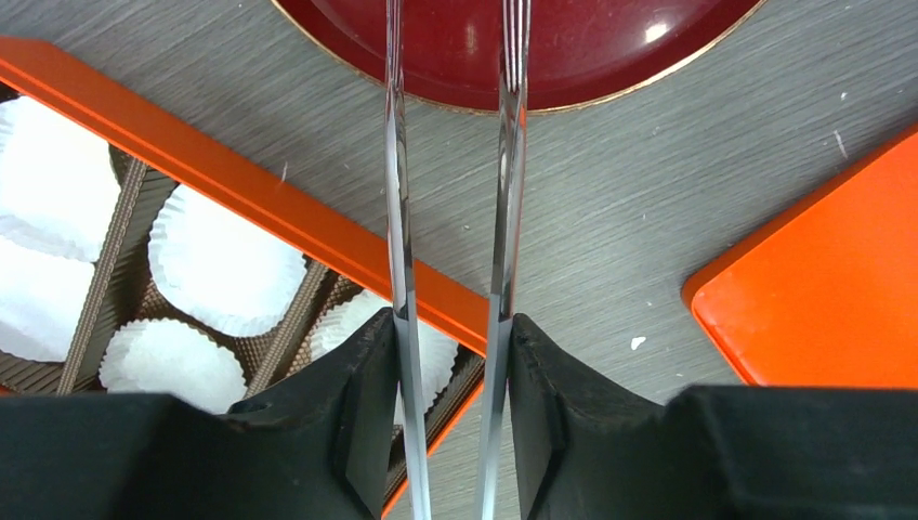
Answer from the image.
The approach-axis offset between the TCP and the orange box at pixel (x=801, y=302) is 78 mm.
To center on the orange box at pixel (x=801, y=302), the arm must translate right.
The left-right offset of the paper cup at pixel (x=164, y=358) with respect to the end effector is 199 mm to the left.
The gap from the gripper tips to the red plate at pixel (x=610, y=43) is around 174 mm.
Measured along the approach axis, the fingertips are short of the paper cup at pixel (x=164, y=358) by 72 mm.
